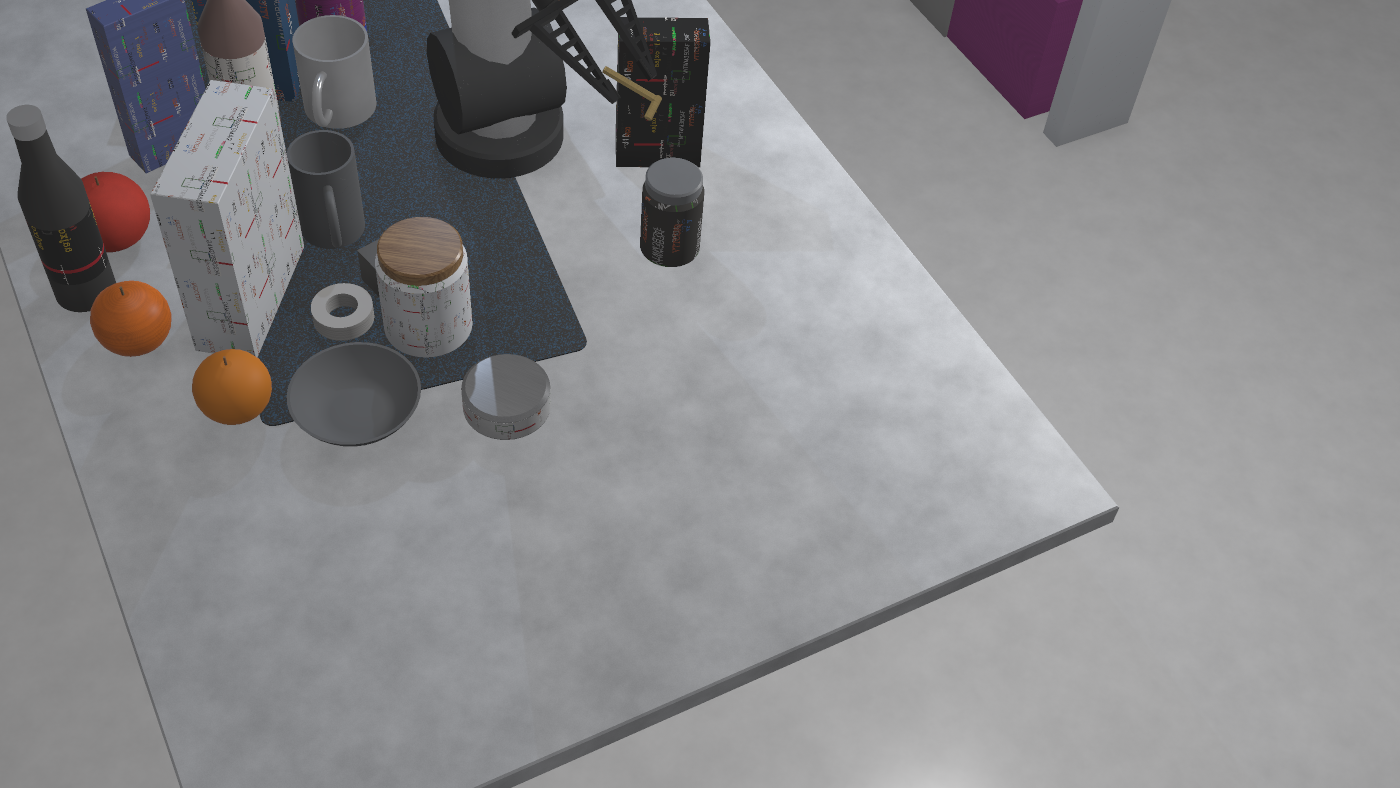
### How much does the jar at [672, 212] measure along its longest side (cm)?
approximately 11 cm

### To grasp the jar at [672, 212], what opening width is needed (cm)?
approximately 6 cm

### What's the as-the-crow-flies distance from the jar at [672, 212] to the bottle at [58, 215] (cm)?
approximately 59 cm

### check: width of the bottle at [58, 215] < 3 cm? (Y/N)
N

